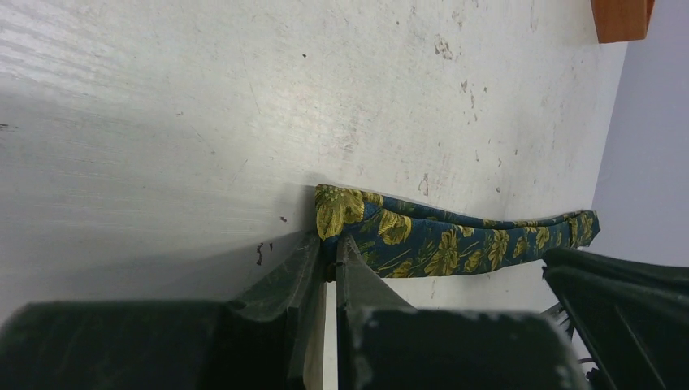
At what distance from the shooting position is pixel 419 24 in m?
0.181

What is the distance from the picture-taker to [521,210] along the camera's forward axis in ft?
1.169

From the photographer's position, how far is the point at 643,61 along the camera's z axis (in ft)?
2.223

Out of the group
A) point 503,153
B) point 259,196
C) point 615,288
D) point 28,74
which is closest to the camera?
point 28,74

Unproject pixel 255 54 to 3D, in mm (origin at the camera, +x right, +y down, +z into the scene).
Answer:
(-30, -49, 119)

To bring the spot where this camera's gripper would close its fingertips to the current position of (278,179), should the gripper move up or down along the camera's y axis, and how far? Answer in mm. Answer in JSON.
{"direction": "up", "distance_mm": 24}

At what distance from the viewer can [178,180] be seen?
0.354 ft

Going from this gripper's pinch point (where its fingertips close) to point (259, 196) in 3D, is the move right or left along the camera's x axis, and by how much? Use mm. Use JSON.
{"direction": "left", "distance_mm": 25}

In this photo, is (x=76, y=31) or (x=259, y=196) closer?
(x=76, y=31)

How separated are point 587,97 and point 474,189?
0.356m

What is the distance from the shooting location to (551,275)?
0.709ft

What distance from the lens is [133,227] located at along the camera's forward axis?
10.1 centimetres

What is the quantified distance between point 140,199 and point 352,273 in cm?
6.4

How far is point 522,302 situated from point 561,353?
45.5 centimetres

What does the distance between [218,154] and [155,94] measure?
1.00 inches

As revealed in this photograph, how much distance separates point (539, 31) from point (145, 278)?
0.355 m

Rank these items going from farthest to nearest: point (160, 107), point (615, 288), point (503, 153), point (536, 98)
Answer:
point (536, 98), point (503, 153), point (615, 288), point (160, 107)

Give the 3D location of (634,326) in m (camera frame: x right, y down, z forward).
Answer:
(0.166, 0.072, 0.197)

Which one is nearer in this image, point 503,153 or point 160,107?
point 160,107

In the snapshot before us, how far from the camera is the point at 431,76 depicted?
0.647 ft

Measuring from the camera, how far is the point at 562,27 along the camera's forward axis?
0.353 meters

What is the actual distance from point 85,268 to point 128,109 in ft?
0.147

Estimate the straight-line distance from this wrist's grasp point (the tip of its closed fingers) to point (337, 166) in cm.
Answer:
3.3

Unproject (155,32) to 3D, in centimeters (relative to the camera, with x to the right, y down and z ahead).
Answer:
(-5.2, -4.6, 9.6)

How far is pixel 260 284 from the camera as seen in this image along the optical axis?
88mm

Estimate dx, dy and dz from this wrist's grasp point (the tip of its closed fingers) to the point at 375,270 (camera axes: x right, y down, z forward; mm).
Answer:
(21, 17, 21)
